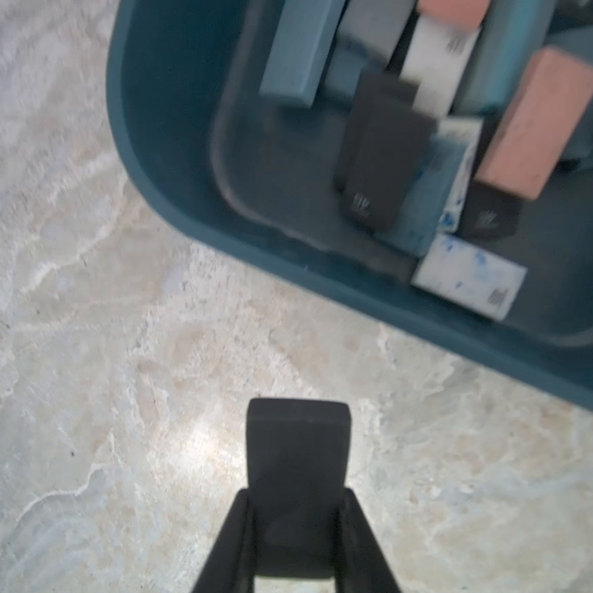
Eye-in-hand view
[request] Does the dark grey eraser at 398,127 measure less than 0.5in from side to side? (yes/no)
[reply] No
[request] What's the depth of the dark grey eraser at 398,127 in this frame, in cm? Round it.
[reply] 14
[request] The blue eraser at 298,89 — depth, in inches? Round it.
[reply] 6
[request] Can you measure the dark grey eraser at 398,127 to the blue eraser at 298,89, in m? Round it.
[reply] 0.04
